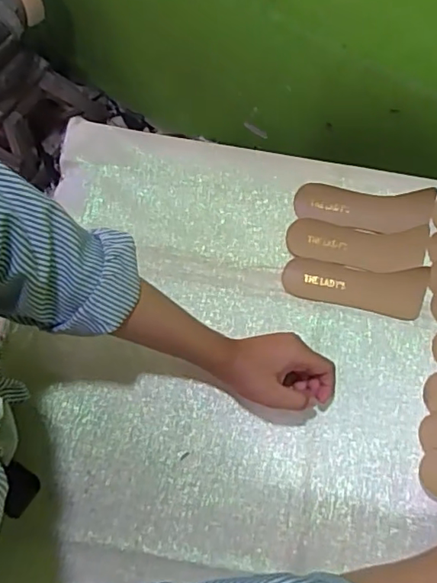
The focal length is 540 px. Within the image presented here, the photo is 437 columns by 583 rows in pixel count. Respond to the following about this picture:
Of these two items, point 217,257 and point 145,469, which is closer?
point 145,469

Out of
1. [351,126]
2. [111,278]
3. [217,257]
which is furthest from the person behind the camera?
[351,126]

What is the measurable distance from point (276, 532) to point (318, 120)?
2.452 feet

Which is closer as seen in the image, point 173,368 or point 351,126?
point 173,368

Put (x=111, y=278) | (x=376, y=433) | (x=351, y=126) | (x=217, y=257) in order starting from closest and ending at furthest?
(x=111, y=278) < (x=376, y=433) < (x=217, y=257) < (x=351, y=126)

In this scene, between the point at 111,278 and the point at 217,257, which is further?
the point at 217,257

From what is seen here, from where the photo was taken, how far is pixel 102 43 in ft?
4.181

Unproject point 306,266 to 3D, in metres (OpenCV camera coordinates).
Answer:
(0.097, -0.029, 0.598)

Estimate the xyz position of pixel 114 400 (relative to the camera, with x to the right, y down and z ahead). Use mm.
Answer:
(-103, 105, 570)

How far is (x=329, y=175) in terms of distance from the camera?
612 millimetres

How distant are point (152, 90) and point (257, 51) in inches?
17.84

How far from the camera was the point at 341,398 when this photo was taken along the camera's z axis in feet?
1.849

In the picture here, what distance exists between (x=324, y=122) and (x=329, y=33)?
223mm

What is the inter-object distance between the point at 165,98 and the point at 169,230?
83.0 centimetres

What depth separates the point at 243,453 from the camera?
21.80 inches

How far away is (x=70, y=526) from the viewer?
0.542m

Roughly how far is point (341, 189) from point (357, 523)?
13.11 inches

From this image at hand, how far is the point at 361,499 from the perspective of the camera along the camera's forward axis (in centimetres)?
53.7

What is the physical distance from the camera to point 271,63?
952 millimetres

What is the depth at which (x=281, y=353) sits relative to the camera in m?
0.525

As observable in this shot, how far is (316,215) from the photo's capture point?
1.981 ft

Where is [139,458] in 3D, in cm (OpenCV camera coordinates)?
(-7.5, 15.7, 55.7)

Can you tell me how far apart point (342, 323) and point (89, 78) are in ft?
3.828
